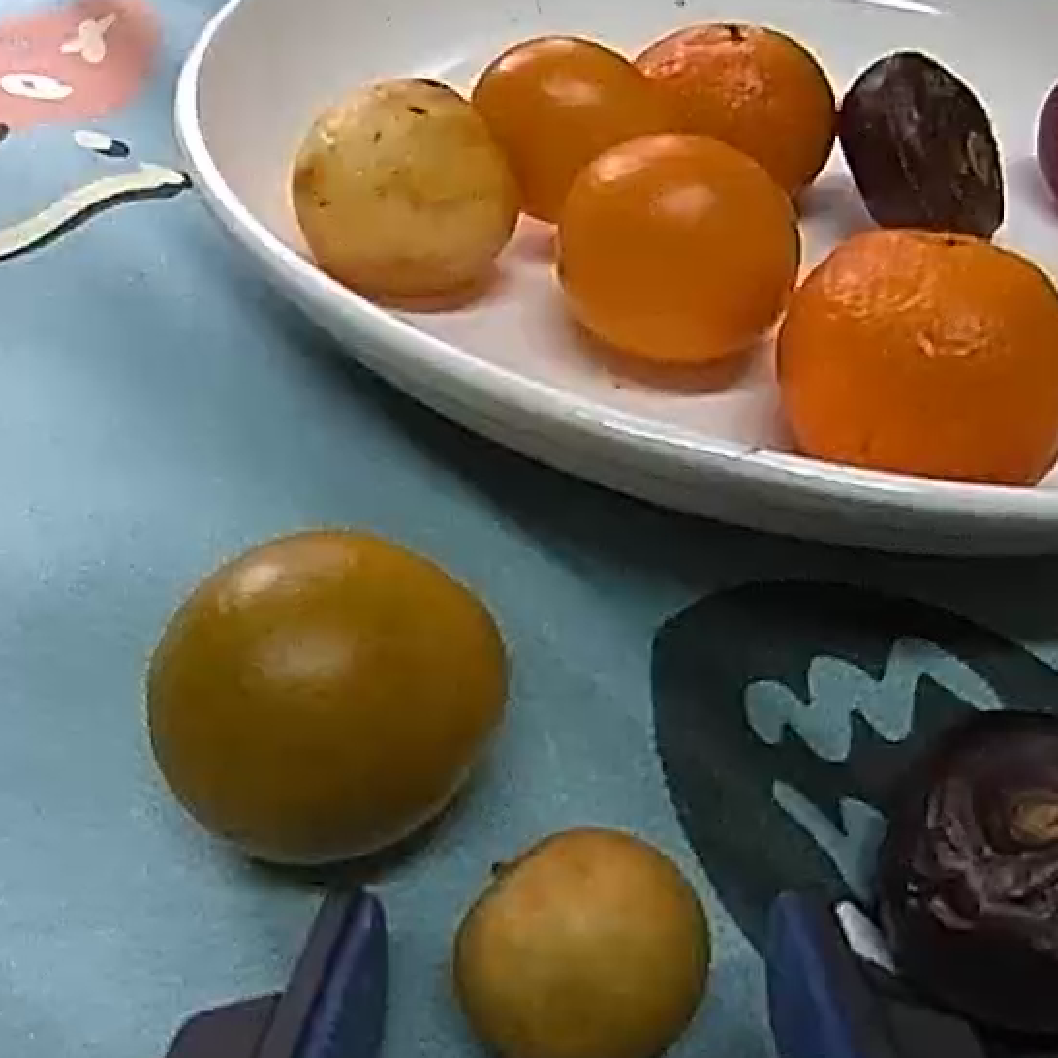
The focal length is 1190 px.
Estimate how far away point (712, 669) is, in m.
0.16
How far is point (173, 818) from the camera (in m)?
0.14
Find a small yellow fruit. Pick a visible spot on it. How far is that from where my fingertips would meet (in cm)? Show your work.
Where the fingertips would meet: pixel (570, 917), depth: about 13.1 cm
Small yellow fruit: pixel (404, 196), depth: about 18.2 cm
Ahead = object depth - fingertip depth = 18.2 - 13.1 = 5.1 cm
Right of the fingertips: about -2.7 cm
Down from the fingertips: about -10.0 cm
Distance = sqrt(ahead^2 + right^2 + down^2) = sqrt(5.1^2 + (-2.7)^2 + (-10.0)^2) = 11.5 cm
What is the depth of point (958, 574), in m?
0.18
